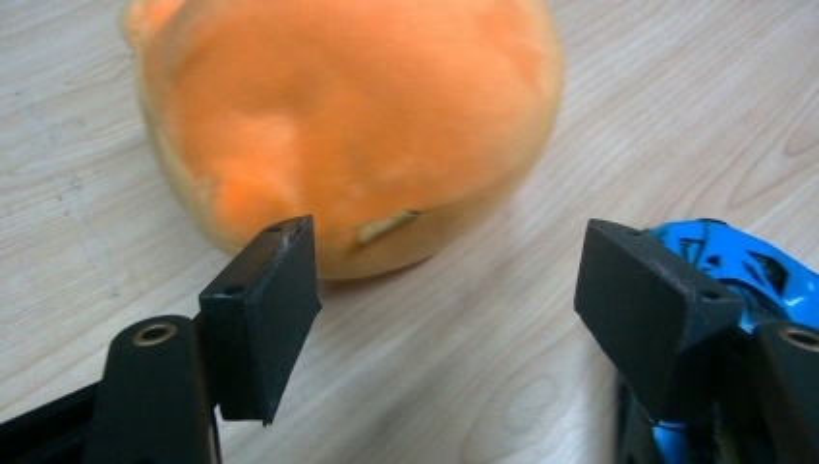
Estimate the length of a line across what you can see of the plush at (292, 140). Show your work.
True span ~ 12.6 cm
Edges: (151, 140), (547, 140)
Span in pixels = 547 - 151 = 396 px
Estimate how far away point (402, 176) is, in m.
0.12
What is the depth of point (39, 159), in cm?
21.3
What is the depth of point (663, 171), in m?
0.20
